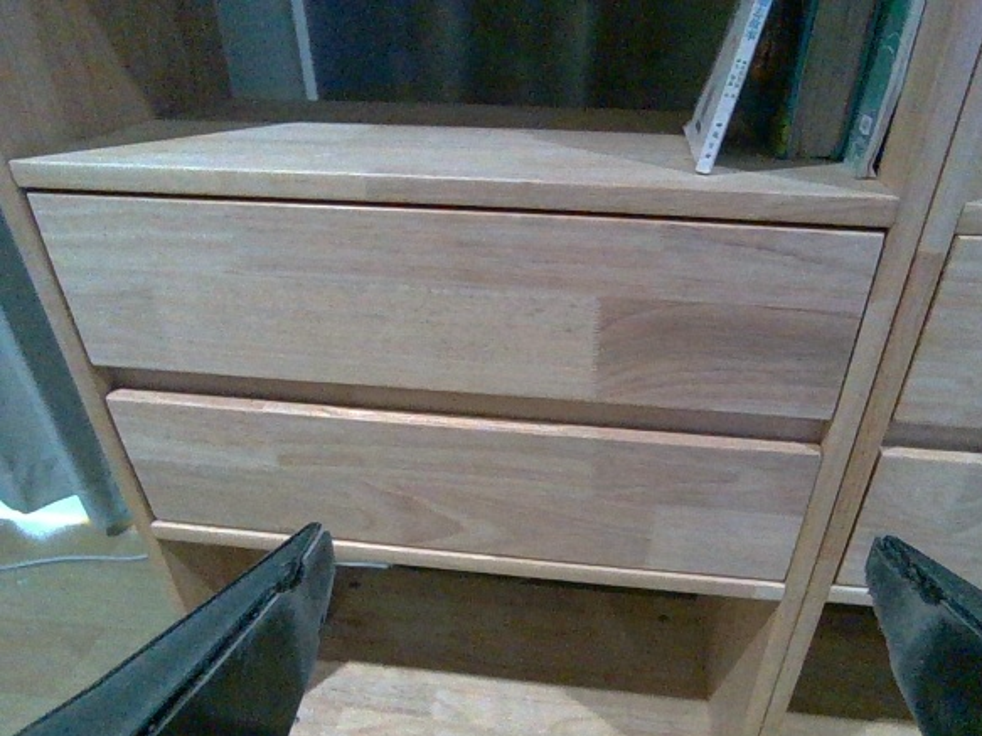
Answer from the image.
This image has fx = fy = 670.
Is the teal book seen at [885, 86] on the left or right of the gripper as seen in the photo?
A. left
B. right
B
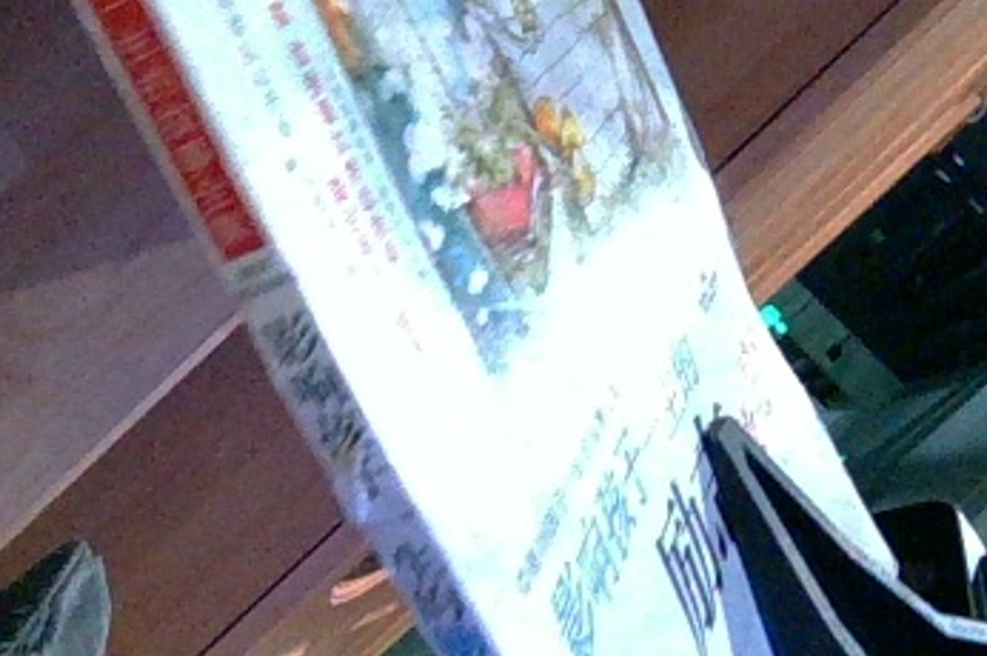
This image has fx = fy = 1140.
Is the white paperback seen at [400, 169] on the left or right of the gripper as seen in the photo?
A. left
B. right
A
